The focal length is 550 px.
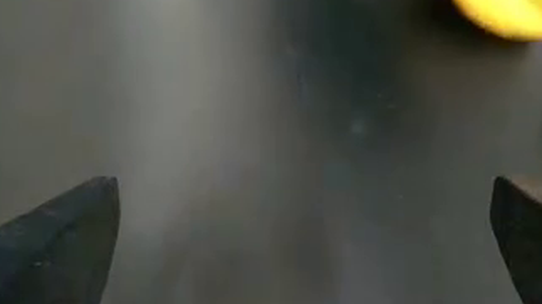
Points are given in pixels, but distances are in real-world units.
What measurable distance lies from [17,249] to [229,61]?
18.8 cm

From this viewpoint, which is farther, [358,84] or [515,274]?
[358,84]

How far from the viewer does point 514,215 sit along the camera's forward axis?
101 mm

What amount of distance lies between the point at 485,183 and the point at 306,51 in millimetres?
105

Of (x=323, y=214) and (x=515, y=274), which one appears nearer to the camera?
(x=515, y=274)

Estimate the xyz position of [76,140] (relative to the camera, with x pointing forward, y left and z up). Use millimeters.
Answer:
(240, 86, 5)

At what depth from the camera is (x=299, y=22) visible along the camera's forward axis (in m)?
0.258

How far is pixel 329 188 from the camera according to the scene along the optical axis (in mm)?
249

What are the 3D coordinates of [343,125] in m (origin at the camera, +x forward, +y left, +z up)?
(0.254, -0.033, 0.013)

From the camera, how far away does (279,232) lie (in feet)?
0.801

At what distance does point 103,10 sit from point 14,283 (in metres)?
0.204

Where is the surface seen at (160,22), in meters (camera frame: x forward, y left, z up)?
(0.252, 0.052, 0.061)

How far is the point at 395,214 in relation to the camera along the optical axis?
25.1 cm

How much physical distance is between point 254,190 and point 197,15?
0.283 ft

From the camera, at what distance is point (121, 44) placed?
0.815ft

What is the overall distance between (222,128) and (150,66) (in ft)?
0.144

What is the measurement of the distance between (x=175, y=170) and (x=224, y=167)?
0.071 ft

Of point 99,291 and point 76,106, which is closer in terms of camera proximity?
point 99,291

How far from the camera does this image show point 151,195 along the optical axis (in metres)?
0.241

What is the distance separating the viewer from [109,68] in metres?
0.246

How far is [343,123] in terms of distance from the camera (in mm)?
254
